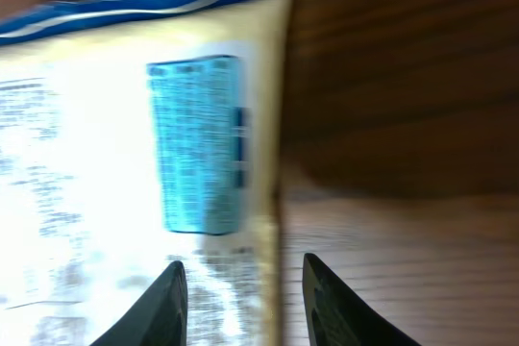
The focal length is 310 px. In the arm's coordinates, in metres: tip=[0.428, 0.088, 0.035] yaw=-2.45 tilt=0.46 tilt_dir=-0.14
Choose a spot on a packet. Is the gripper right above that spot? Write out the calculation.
Packet: pixel (119, 90)
Spot straight below the gripper: (265, 246)
Error right in the image ≈ -0.059 m
Error up in the image ≈ 0.065 m
Image right, in the arm's axes = (cos(yaw), sin(yaw)) = (cos(-2.45), sin(-2.45)) = (-0.770, -0.638)
Image up, in the arm's axes = (-sin(yaw), cos(yaw)) = (0.638, -0.770)
Move = error right × image right + error up × image up = -0.059 × (-0.770, -0.638) + 0.065 × (0.638, -0.770) = (0.087, -0.012) m
Goal = tip + move = (0.428, 0.088) + (0.087, -0.012) = (0.515, 0.076) m
Distance to move = √(0.087² + (-0.012)²) = 0.088 m
Lined up (within 0.02 m)? 0.088 ≥ 0.02, so no
